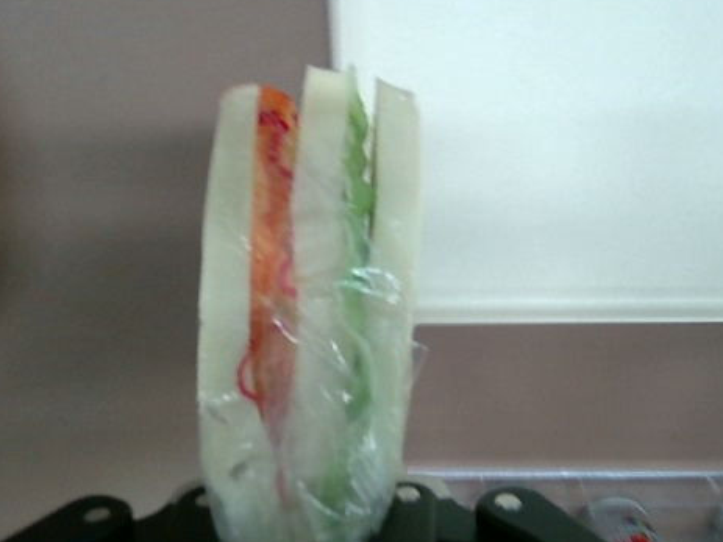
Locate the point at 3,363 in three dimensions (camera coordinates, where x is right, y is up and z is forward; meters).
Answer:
(-0.245, -0.063, 0.433)

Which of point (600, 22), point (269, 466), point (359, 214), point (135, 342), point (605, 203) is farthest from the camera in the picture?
point (135, 342)

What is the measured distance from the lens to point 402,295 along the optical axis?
0.125 m

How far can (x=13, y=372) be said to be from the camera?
1.428 ft

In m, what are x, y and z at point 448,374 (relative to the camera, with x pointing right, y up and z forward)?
(0.059, -0.069, 0.407)

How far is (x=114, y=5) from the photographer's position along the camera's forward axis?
339mm

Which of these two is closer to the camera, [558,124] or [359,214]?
[359,214]

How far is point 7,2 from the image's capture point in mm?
343

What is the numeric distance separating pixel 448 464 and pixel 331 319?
0.344m

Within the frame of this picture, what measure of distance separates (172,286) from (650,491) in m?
0.362

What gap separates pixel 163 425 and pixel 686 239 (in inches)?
14.63

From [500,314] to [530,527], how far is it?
287mm

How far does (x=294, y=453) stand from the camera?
0.364ft

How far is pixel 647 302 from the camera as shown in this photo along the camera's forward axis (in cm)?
37.3

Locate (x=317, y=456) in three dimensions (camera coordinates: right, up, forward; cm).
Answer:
(-0.8, -3.3, 11.1)

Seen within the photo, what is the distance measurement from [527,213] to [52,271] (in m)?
0.304

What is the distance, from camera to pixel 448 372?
406 millimetres

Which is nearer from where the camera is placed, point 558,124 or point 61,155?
point 558,124

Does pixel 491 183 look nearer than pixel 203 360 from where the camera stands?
No

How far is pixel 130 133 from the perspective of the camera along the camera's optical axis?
36.5 centimetres

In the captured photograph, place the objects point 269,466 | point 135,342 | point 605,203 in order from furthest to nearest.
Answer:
1. point 135,342
2. point 605,203
3. point 269,466

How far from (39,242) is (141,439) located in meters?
0.156

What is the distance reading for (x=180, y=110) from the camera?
357 millimetres
